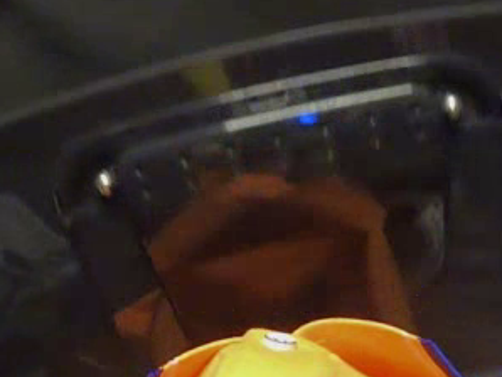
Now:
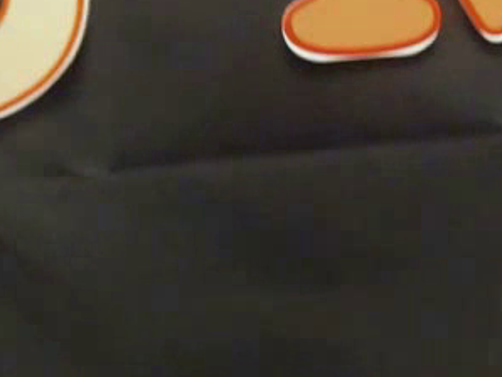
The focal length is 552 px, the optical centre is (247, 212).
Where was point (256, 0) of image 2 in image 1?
out of view
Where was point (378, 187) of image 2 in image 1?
out of view
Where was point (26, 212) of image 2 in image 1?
[122, 28]
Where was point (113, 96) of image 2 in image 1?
out of view
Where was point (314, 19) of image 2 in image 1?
out of view
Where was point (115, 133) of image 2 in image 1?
out of view
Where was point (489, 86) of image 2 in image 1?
out of view
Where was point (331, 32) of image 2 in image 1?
out of view
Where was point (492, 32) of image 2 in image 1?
out of view
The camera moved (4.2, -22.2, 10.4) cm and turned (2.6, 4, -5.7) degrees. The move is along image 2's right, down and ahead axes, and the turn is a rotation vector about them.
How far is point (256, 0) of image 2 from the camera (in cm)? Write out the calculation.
Match in image 1: out of view, so can't triangulate
Depth by eye ≈ 39.1 cm
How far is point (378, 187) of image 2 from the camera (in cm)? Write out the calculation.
Match in image 1: out of view, so can't triangulate
Depth by eye ≈ 43.8 cm
